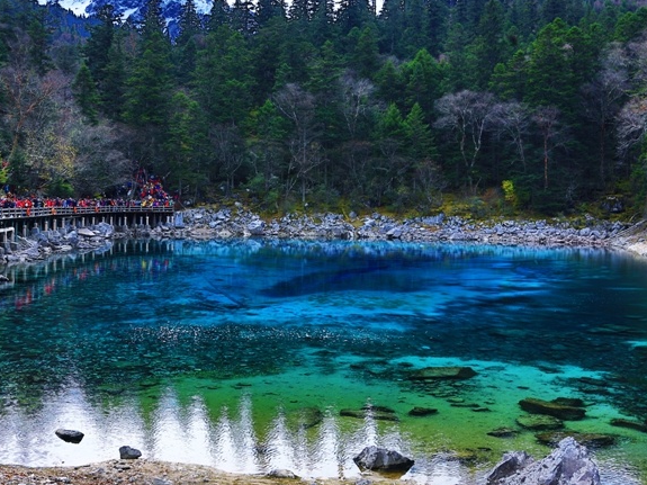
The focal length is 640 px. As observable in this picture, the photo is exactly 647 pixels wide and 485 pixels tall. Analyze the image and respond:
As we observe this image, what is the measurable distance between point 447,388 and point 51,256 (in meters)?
42.7

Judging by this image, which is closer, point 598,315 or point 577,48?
point 598,315

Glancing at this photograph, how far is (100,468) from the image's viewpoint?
11710mm

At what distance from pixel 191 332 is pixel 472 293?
17.9m

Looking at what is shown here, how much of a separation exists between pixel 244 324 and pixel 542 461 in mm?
17732

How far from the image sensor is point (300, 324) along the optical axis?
91.1ft

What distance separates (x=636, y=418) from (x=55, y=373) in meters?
16.0

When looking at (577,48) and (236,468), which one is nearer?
(236,468)

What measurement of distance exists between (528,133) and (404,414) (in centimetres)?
6849

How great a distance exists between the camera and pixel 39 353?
21.4 metres

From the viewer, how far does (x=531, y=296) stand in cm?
3562

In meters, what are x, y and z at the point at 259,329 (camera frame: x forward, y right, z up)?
(26.66, -2.68, -3.61)

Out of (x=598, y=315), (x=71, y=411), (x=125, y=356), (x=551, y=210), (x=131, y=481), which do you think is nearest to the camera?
(x=131, y=481)

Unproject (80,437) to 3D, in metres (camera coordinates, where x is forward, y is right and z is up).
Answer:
(13.58, -5.20, -4.16)

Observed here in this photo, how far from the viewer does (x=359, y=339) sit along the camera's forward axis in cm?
2496

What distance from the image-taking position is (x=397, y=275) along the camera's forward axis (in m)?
44.4

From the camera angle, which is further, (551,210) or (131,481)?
(551,210)

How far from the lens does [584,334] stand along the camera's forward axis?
2595 centimetres

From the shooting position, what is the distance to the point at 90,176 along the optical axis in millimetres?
75064

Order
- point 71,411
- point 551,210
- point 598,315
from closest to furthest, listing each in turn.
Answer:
1. point 71,411
2. point 598,315
3. point 551,210

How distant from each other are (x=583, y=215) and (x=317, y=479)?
2754 inches

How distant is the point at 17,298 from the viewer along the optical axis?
32.2 meters

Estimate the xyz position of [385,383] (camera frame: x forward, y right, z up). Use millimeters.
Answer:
(18681, 1793, -4091)
